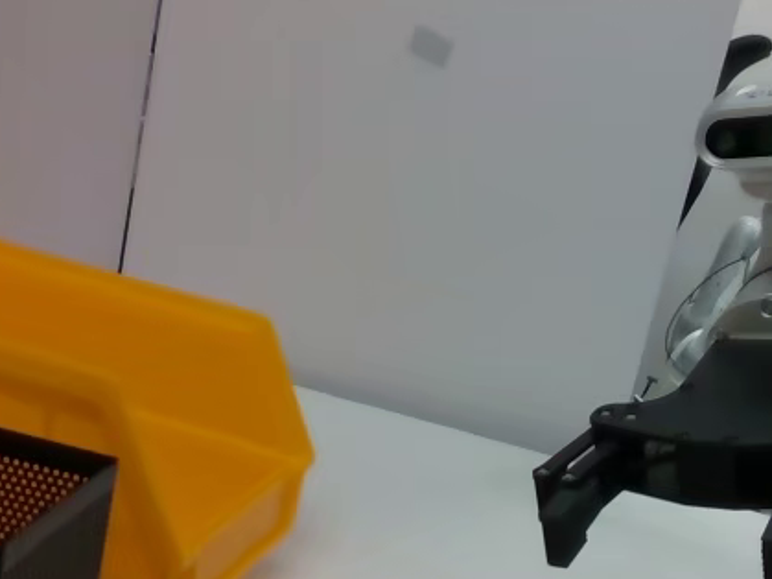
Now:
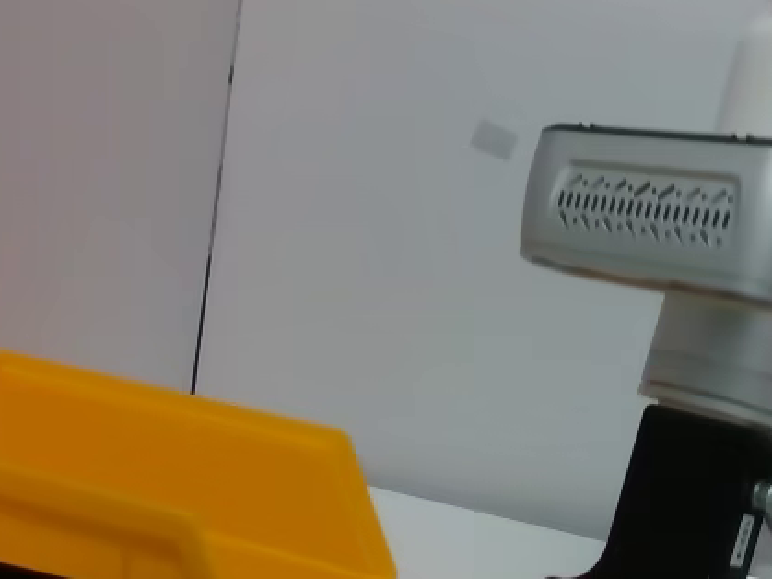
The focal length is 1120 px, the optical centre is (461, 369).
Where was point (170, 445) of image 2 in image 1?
[94, 321]
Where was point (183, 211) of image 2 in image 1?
[113, 99]
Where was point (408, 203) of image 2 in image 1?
[341, 105]
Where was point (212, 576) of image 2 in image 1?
[134, 435]
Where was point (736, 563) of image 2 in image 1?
moved
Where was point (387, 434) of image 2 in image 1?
[313, 335]
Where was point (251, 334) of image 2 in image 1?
[179, 229]
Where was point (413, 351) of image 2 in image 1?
[341, 254]
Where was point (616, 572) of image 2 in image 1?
moved
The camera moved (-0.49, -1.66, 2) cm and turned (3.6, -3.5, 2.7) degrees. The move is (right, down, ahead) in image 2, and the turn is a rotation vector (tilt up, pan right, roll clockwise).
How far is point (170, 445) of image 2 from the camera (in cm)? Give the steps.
Same point in image 1: (94, 321)
Lens distortion: small
Corrected for the turn = (94, 321) rotated by (-3.6, 3.5, -2.7) degrees = (168, 407)
Shift in y = 407 - 445 = -38 px
Pixels from centre = 407 - 369 = 38 px
Depth = (focal length · move down - pixels from centre · move ahead) / shift = (1120 · (-1.66) - 38 · 2) / (-38) = (-1859.2 - 76) / (-38) = -1935.2 / (-38) = 50.9 cm
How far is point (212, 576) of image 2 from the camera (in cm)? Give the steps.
Same point in image 1: (134, 435)
Lens distortion: small
Corrected for the turn = (134, 435) rotated by (-3.6, 3.5, -2.7) degrees = (210, 518)
Shift in y = 518 - 576 = -58 px
Pixels from centre = 518 - 369 = 149 px
Depth = (focal length · move down - pixels from centre · move ahead) / shift = (1120 · (-1.66) - 149 · 2) / (-58) = (-1859.2 - 298) / (-58) = -2157.2 / (-58) = 37.2 cm
